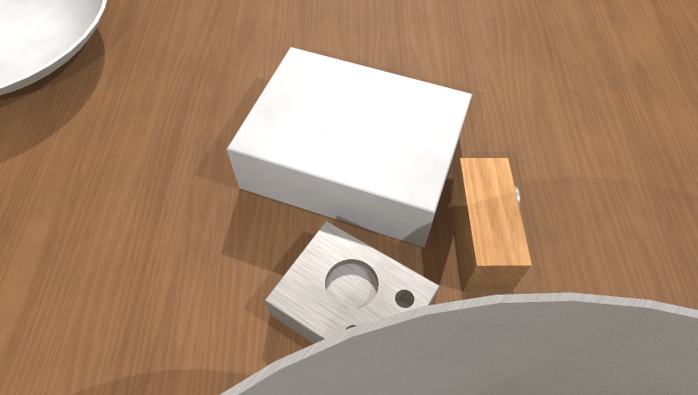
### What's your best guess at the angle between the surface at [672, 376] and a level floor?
88°.

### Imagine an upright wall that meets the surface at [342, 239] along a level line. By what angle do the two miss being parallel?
90°.

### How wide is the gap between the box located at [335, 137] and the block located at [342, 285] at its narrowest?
1.4 centimetres.

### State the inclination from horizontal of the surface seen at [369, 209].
90°.

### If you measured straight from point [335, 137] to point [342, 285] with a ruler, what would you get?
8.6 centimetres.

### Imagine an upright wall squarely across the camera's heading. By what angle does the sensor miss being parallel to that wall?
58°.

